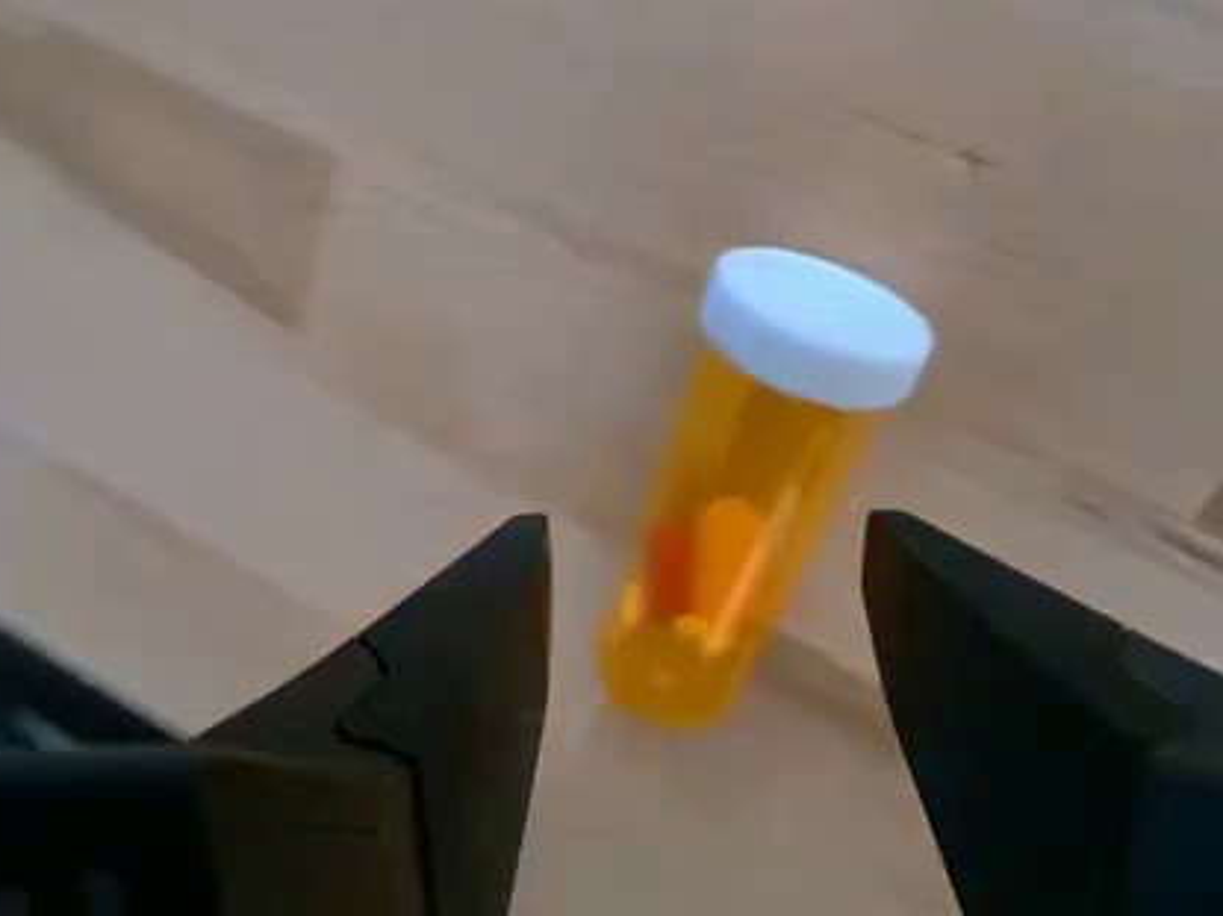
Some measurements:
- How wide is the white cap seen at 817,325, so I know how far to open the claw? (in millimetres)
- 27 millimetres
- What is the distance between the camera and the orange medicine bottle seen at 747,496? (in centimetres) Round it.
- 13 centimetres
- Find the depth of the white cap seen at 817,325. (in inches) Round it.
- 4 inches
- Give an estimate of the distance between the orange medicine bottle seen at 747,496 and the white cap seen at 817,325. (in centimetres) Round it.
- 3 centimetres
